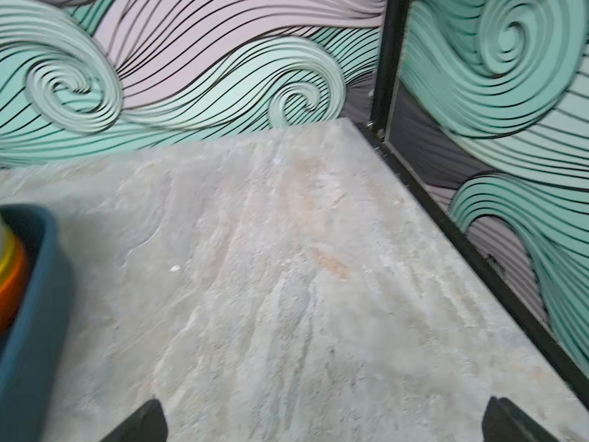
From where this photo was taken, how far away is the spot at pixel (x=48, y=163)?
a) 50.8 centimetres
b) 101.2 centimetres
a) 50.8 centimetres
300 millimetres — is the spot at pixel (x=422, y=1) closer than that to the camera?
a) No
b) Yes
a) No
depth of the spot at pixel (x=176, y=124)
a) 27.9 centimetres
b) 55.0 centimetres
b) 55.0 centimetres
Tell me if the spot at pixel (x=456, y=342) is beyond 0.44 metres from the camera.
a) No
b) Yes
a) No
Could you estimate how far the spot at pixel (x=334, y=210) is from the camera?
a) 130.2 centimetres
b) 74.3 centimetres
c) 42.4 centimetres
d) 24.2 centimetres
c) 42.4 centimetres
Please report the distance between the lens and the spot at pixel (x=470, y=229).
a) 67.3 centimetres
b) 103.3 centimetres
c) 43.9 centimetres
c) 43.9 centimetres
